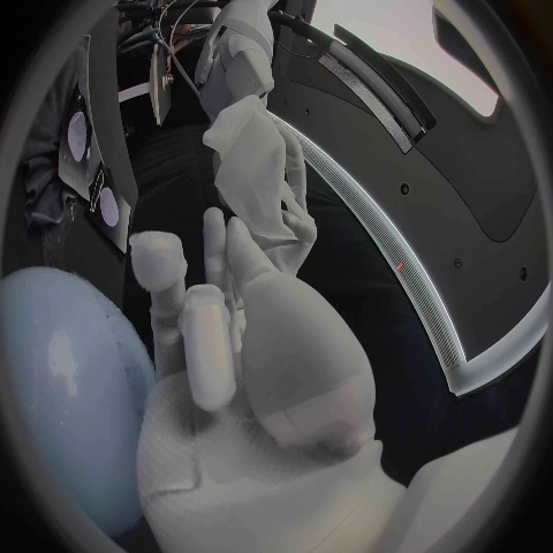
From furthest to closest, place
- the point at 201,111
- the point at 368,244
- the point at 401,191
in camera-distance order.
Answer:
the point at 201,111
the point at 368,244
the point at 401,191

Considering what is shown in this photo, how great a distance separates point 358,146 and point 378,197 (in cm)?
42.8

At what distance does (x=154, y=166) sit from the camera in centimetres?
103.2

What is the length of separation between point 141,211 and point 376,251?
186.0cm

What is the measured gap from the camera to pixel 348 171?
1297mm

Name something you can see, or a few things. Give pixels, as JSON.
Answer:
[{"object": "mask", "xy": [259, 173]}, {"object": "balloon", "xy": [65, 393]}]

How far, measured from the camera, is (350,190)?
1.314 metres

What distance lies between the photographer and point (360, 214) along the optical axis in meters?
1.298

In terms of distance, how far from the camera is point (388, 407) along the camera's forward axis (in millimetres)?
589

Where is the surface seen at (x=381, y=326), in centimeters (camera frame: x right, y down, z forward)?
(72.9, 26.9, 85.7)

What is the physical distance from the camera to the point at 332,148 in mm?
1370

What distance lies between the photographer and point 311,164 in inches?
64.37

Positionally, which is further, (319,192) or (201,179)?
(319,192)

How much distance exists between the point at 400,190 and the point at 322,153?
0.913 m

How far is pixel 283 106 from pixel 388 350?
2.642 metres

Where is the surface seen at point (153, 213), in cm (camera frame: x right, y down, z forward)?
(-75.6, -32.0, 79.3)

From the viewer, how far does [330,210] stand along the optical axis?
4.236ft

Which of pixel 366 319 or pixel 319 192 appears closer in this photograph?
pixel 366 319
